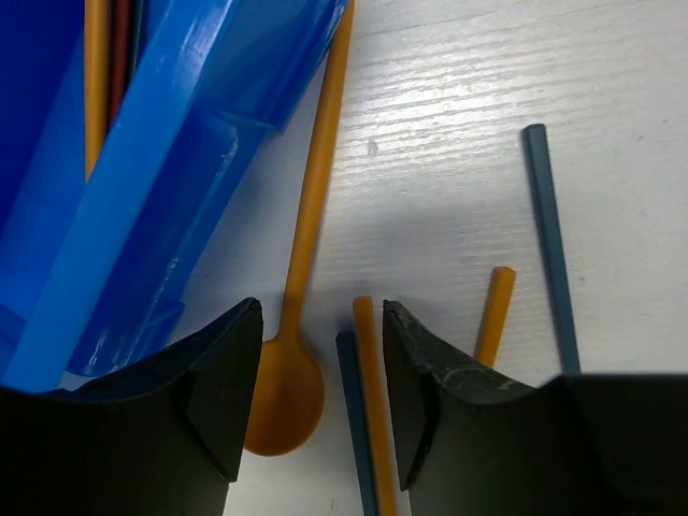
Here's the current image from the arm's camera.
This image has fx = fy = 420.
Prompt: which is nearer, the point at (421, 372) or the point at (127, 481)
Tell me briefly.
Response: Should be the point at (127, 481).

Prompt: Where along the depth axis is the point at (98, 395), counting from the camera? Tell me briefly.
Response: It's about 68 mm away.

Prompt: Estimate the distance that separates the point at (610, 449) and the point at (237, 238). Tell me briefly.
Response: Approximately 153 mm.

